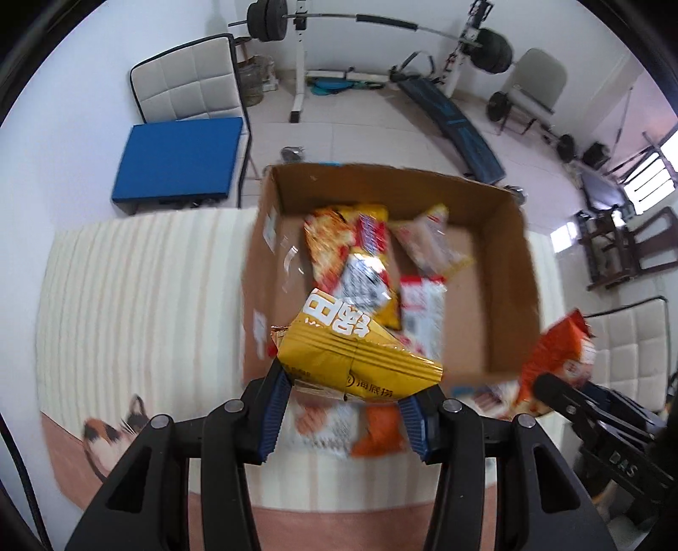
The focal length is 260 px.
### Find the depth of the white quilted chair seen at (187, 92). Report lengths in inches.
22.1 in

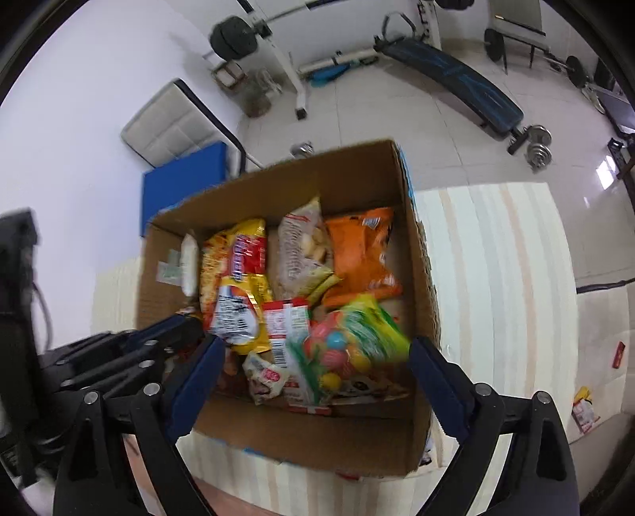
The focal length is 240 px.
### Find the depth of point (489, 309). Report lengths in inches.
9.0 in

